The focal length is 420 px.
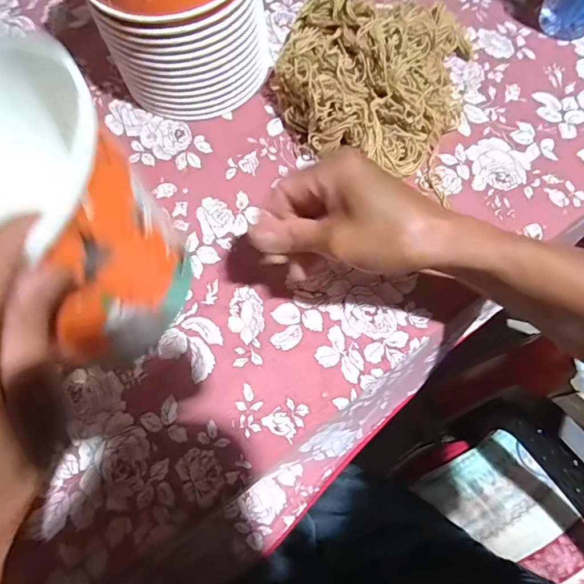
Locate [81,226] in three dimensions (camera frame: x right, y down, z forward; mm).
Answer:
(-95, -29, 198)

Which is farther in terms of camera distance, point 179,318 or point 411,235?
point 179,318

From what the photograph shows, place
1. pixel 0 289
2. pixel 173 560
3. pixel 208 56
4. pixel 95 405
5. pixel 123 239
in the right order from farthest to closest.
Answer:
pixel 208 56 → pixel 173 560 → pixel 95 405 → pixel 123 239 → pixel 0 289

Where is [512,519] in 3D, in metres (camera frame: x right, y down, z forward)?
(0.293, 0.303, 0.530)

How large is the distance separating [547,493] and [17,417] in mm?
619

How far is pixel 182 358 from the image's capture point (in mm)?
379

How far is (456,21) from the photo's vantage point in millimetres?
522

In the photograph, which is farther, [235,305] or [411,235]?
[235,305]

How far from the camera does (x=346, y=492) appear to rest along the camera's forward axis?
512 millimetres

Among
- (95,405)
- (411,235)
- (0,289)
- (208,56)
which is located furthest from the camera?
(208,56)

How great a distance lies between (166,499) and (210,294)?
0.18 meters

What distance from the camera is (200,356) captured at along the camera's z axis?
379 mm

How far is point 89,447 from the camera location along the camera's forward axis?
352mm

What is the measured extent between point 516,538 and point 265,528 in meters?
0.34

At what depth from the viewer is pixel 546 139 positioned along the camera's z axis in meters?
0.45

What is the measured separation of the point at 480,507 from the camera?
0.55m

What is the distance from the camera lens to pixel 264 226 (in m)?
0.31

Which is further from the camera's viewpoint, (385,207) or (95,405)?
(95,405)

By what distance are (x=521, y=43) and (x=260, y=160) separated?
335 mm

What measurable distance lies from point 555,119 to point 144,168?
0.44 meters

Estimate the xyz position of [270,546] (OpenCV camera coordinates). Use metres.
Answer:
(-0.023, 0.267, 0.423)

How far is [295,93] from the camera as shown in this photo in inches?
17.79

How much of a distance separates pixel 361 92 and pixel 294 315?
22.4cm
